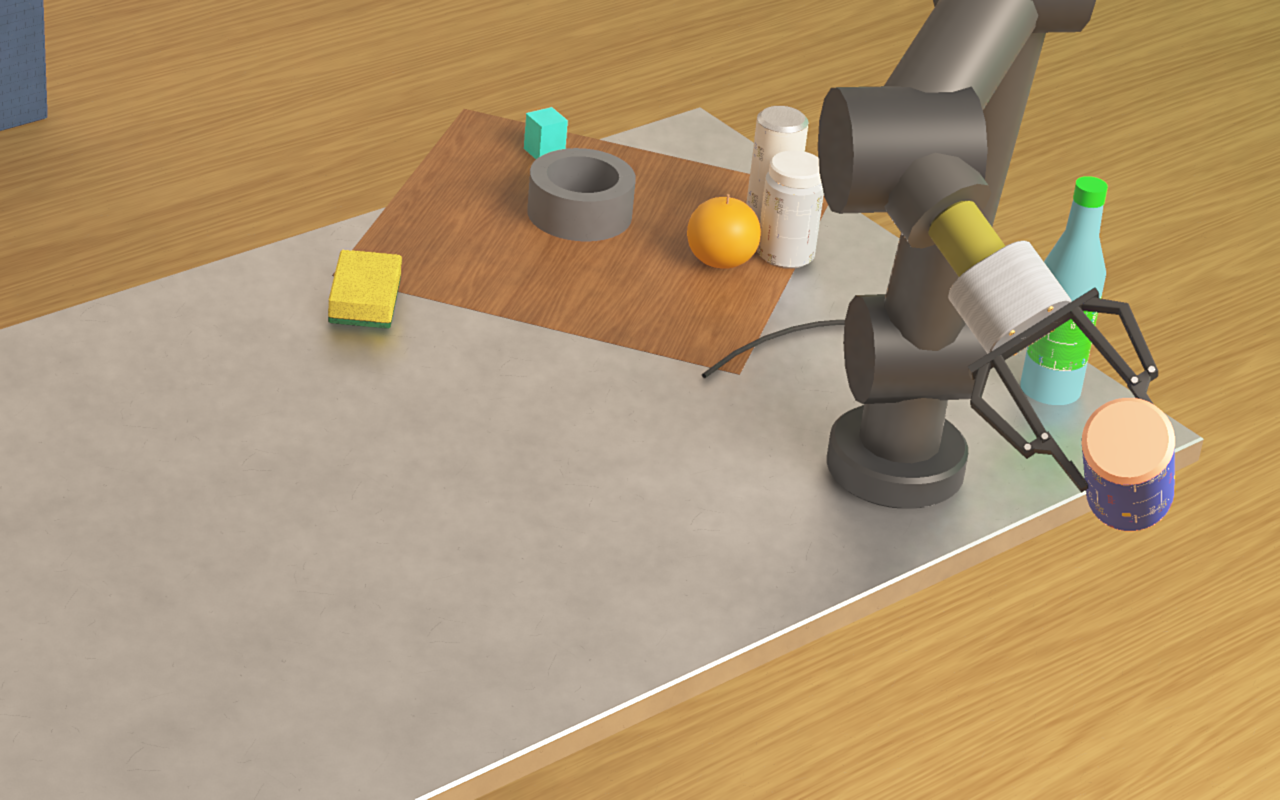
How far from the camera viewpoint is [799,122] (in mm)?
2912

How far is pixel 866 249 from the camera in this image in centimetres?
297.7

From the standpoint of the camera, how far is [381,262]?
2.82 m

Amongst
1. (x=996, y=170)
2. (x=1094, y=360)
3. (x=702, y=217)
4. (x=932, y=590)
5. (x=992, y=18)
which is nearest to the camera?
(x=992, y=18)

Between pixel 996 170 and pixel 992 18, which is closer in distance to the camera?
pixel 992 18

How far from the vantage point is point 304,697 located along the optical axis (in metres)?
2.31

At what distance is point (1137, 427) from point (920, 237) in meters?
0.25

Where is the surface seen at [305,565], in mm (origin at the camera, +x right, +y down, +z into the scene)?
(-289, 143, 2457)

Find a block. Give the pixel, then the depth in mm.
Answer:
(544, 132), 3050 mm

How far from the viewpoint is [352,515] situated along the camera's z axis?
2.52 meters

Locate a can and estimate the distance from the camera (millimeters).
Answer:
(1129, 464), 2032 millimeters

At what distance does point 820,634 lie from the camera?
2477 mm

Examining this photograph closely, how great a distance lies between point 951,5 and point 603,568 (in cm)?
59.4

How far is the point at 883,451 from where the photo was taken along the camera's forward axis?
2.60 metres

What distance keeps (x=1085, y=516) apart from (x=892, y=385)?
1.57 m

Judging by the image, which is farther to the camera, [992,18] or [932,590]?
[932,590]

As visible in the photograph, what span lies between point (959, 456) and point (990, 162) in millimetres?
348

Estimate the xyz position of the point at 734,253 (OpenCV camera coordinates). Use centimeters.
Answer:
(9.6, -14.9, 288.3)

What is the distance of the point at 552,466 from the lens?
2.61 meters
